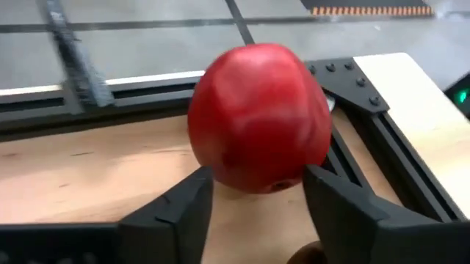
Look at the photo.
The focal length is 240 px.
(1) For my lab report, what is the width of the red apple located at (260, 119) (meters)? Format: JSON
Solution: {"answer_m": 0.069}
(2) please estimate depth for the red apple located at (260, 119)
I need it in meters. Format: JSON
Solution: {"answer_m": 0.097}
